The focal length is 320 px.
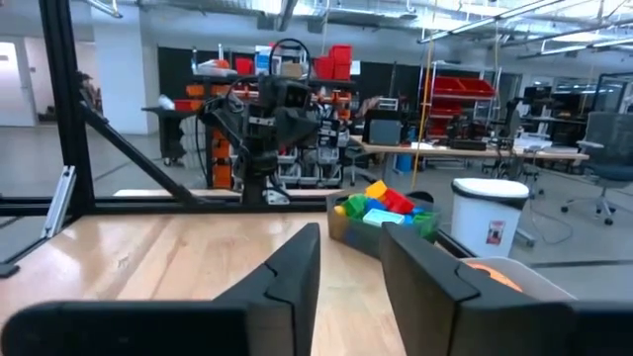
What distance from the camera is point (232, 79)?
2.459m

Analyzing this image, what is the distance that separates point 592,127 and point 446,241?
3980 mm

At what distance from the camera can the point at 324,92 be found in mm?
2417

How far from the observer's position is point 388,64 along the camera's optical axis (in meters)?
5.124

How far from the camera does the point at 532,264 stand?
93.51 inches

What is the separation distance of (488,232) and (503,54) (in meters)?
4.381

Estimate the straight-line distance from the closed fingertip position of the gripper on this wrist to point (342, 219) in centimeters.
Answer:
49.4

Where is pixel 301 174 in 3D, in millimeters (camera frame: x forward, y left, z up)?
(2540, 131, 46)

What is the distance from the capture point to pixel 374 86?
5.178 metres

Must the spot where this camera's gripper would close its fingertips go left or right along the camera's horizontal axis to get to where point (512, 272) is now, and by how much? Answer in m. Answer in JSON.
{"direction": "right", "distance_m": 0.230}

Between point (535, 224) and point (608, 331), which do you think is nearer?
point (608, 331)

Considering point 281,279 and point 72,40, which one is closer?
point 281,279

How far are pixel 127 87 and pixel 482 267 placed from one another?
5.643m

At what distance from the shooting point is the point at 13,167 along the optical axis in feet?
11.663

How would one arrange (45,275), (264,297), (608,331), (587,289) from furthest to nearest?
1. (587,289)
2. (45,275)
3. (264,297)
4. (608,331)

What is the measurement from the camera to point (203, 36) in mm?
4760

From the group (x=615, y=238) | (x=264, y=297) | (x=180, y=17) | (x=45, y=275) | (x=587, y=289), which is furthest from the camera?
(x=180, y=17)

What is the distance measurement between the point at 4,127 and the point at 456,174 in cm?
713.2

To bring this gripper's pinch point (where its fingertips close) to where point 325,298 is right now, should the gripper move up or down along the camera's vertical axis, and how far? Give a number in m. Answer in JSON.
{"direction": "down", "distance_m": 0.145}

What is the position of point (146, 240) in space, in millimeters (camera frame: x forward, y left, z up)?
(581, 312, -110)

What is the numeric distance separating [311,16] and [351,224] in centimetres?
484.5

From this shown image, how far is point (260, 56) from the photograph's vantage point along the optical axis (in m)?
2.385

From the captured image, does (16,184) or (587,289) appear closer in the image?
(587,289)

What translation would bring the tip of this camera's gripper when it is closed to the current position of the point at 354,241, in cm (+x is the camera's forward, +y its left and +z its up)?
(48.0, -5.7, -9.4)

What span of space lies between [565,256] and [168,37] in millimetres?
5473

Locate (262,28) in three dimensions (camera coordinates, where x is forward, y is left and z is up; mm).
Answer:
(4797, 830, 2291)

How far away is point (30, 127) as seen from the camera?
17.405ft
